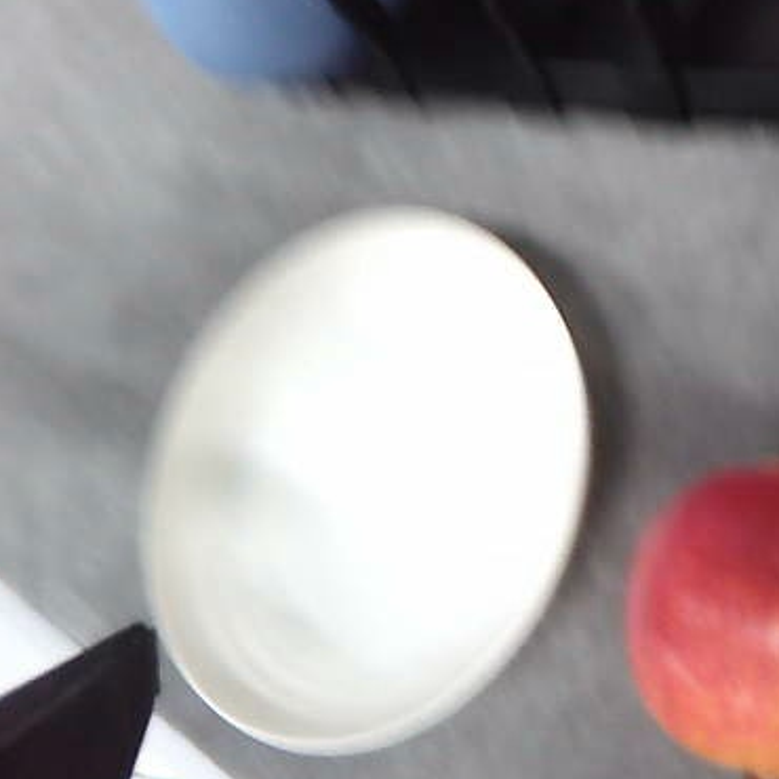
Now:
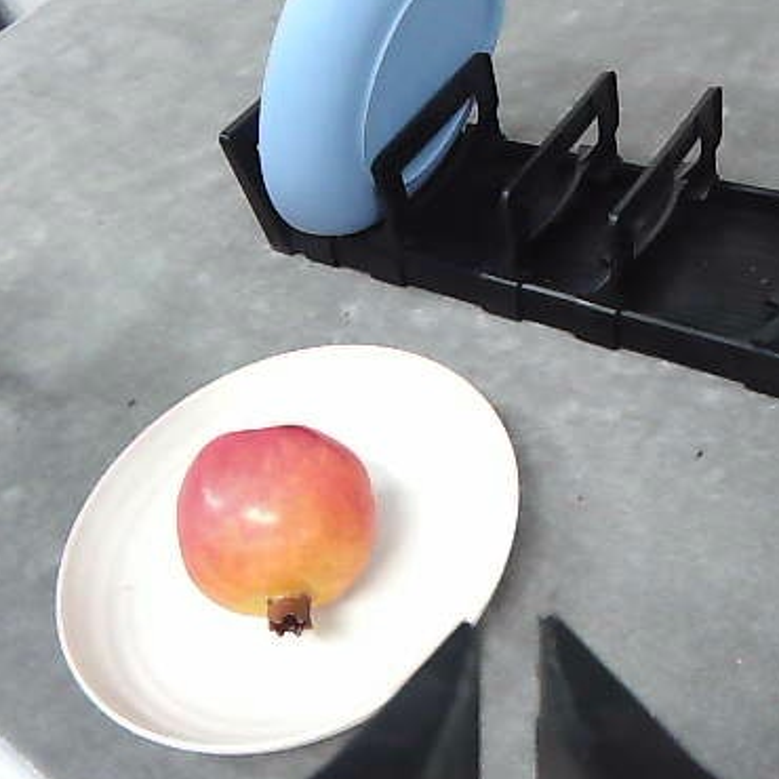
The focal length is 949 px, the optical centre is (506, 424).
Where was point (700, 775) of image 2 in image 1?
on the gripper
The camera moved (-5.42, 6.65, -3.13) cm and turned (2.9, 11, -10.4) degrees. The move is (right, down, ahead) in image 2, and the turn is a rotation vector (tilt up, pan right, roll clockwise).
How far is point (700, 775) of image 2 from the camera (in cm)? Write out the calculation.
Match in image 1: it moves with the camera, so can't triangulate
Estimated depth ≈ 8.4 cm
